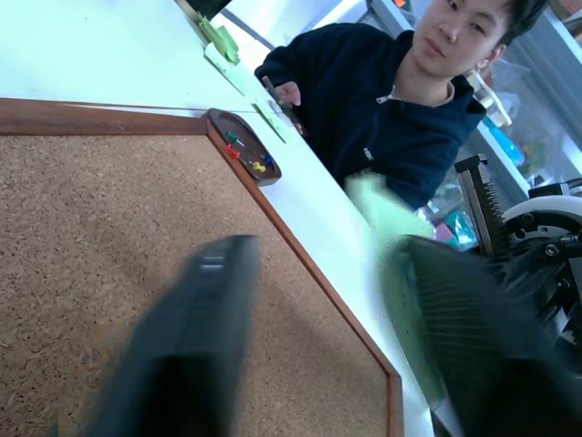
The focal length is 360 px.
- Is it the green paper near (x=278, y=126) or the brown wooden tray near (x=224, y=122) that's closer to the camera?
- I'd say the brown wooden tray.
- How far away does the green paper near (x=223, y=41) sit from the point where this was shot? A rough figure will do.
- The green paper near (x=223, y=41) sits about 22 in away.
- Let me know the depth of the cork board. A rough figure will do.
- Close to 6 in.
